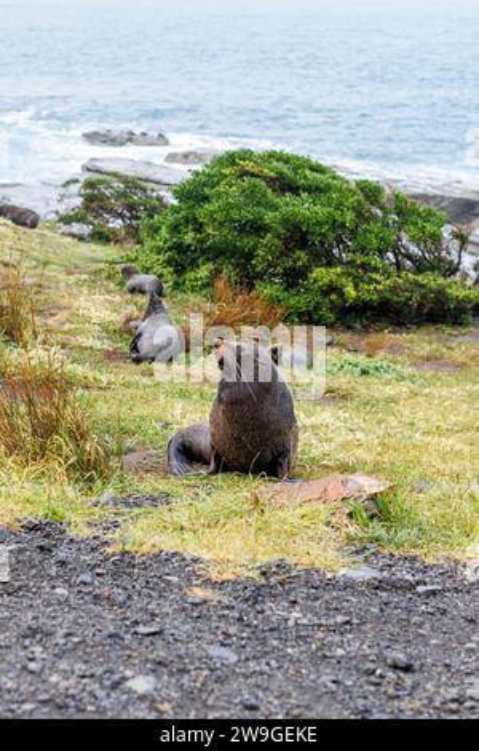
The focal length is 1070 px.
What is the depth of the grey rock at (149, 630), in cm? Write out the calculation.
Edge pixels: (133, 630), (162, 630)
True size ~ 14.1 cm
Apparent size = 162 - 133 = 29 px
Distance = focal length * true size / apparent size = 1070 * 14.1 / 29 = 520.2 cm
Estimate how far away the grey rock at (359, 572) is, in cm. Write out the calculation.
Edge pixels: (338, 576), (379, 572)
True size ~ 23.7 cm
Apparent size = sqrt((379 - 338)**2 + (576 - 572)**2) = 41 px
Distance = focal length * true size / apparent size = 1070 * 23.7 / 41 = 618.5 cm
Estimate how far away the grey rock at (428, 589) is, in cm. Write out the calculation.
Edge pixels: (415, 590), (441, 588)
True size ~ 15.0 cm
Apparent size = sqrt((441 - 415)**2 + (590 - 588)**2) = 26 px
Distance = focal length * true size / apparent size = 1070 * 15.0 / 26 = 617.3 cm
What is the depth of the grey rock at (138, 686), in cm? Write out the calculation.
Edge pixels: (125, 683), (155, 686)
True size ~ 13.0 cm
Apparent size = sqrt((155 - 125)**2 + (686 - 683)**2) = 30 px
Distance = focal length * true size / apparent size = 1070 * 13.0 / 30 = 463.7 cm
